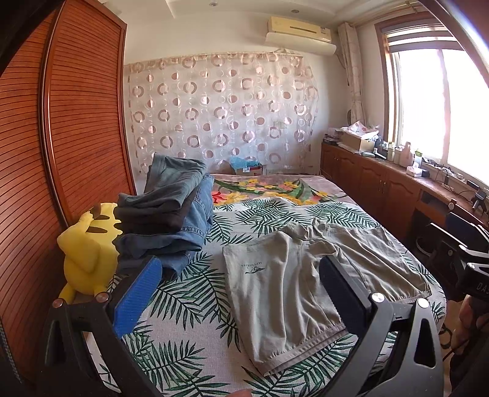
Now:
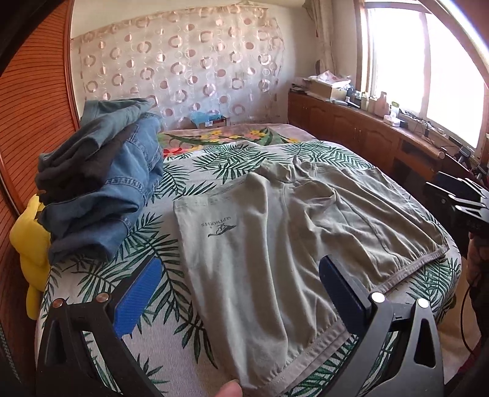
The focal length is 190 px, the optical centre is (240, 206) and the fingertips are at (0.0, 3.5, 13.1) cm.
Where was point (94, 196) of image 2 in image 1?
[173, 238]
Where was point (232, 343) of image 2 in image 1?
[253, 337]
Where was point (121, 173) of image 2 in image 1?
[191, 224]
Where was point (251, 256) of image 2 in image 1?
[272, 289]
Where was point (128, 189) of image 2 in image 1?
[196, 236]
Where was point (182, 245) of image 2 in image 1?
[228, 277]
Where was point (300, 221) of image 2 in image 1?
[308, 269]
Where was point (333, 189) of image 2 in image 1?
[338, 247]
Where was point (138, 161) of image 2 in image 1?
[201, 216]
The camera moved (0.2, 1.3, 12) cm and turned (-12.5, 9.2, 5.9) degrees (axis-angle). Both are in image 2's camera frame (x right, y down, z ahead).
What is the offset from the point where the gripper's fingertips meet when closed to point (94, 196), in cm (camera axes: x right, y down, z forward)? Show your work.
Same point in image 1: (173, 238)
Lens distortion: too large to triangulate
Depth by eye ~ 15.5 cm
Right of the camera ~ -15.3 cm
Down from the camera ~ -1.0 cm
Offset = (right, down, depth) - fingertips = (-15.3, -1.0, 15.5) - (0.0, 3.5, 13.1) = (-15.3, -4.5, 2.4) cm
Between the fingers? no
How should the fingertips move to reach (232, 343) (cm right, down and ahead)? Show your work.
Same point in image 1: (253, 337)
Lens distortion: too large to triangulate
Depth by eye ~ 12.2 cm
Right of the camera ~ -0.7 cm
Down from the camera ~ 10.9 cm
Offset = (right, down, depth) - fingertips = (-0.7, 10.9, 12.2) - (0.0, 3.5, 13.1) = (-0.7, 7.4, -0.9) cm
Between the fingers? no
